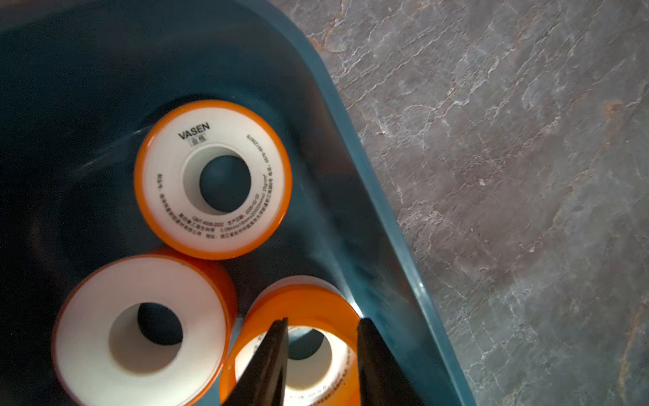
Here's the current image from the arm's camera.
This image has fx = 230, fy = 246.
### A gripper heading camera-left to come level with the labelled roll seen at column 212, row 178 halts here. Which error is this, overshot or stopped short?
Stopped short.

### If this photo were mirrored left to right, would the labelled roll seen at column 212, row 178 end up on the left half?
No.

